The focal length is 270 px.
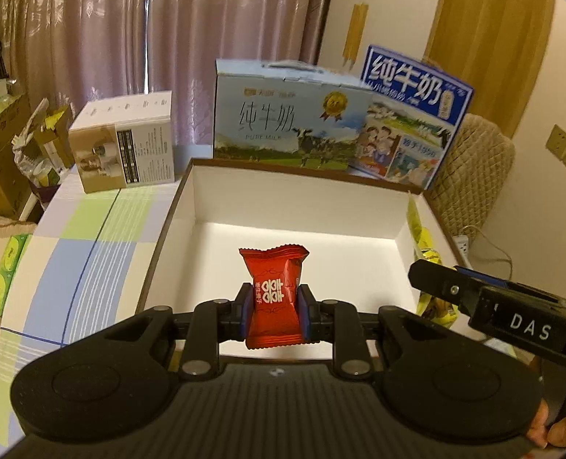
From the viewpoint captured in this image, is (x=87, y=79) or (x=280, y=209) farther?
(x=87, y=79)

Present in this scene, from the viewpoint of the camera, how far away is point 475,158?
0.634 meters

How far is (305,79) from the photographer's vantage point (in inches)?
15.57

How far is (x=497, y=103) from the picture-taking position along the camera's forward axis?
0.570 m

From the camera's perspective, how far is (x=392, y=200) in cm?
38.9

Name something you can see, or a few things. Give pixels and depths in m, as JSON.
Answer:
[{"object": "counter", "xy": [83, 240], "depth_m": 0.344}, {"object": "red candy", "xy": [273, 298], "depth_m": 0.149}, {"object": "empty white box", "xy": [181, 211], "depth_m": 0.307}]

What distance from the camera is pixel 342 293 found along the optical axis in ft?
1.207

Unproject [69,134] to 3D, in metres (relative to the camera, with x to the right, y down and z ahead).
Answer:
(-0.341, -0.152, 0.317)

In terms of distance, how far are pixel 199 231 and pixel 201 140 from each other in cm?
115.7

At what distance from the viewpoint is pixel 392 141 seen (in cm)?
52.6

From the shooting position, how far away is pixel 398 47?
557mm

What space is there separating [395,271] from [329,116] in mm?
287

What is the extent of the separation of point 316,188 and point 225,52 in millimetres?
1149

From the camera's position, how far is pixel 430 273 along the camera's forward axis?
14.2cm

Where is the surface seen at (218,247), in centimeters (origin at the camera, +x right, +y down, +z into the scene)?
(-9.3, 2.7, 38.7)

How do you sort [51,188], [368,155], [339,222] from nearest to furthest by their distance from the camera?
[339,222] < [368,155] < [51,188]

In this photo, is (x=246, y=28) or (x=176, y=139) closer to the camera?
(x=246, y=28)

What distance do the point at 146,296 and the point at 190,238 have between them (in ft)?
0.613
